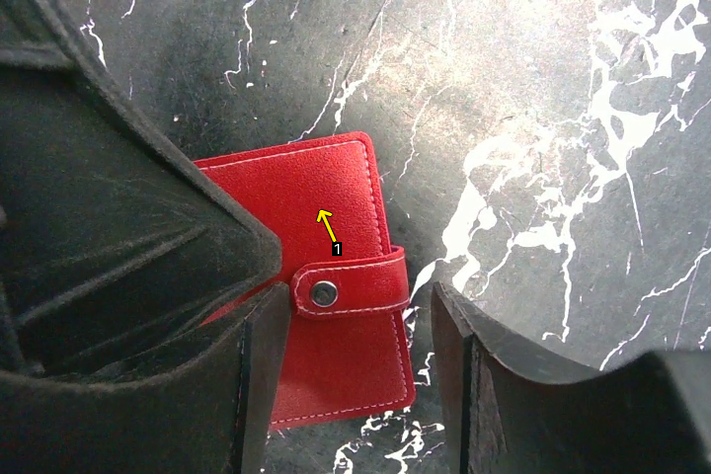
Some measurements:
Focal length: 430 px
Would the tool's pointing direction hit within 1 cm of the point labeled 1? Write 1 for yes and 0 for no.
0
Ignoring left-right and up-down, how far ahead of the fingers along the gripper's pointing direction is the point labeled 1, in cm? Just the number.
1.8
